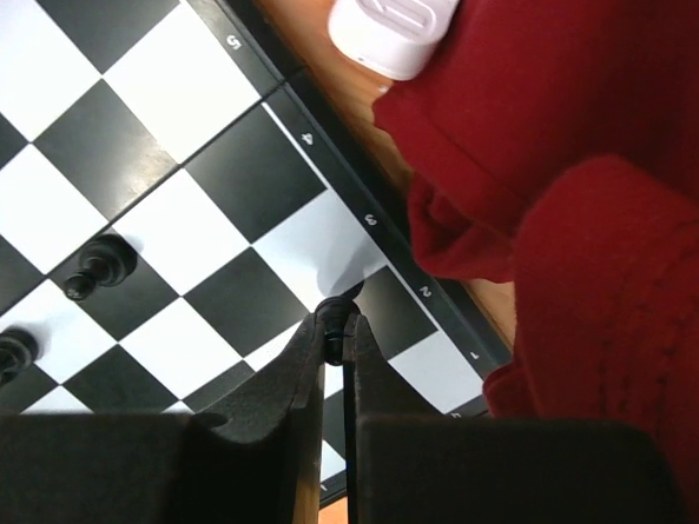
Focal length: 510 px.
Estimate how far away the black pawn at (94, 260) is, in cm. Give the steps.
Actual size: about 1.5 cm
Endpoints: (86, 244), (107, 286)
Size in pixels = sqrt((107 - 86)^2 + (286 - 244)^2) = 47 px
Depth = focal length * actual size / size in pixels = 510 * 1.5 / 47 = 16.3 cm
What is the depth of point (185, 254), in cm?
16.6
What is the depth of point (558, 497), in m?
0.03
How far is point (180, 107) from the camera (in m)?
0.15
